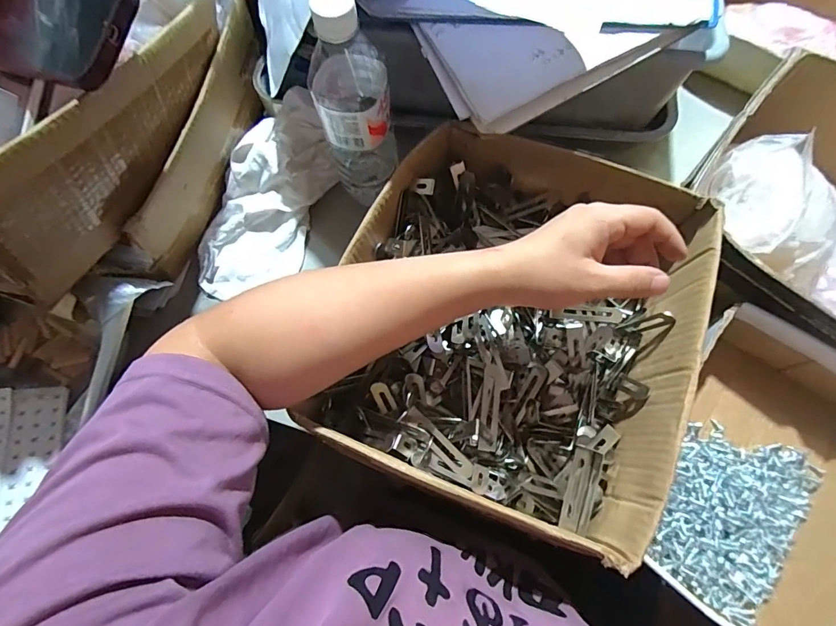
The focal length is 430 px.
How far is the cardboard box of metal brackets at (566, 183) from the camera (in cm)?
38.3
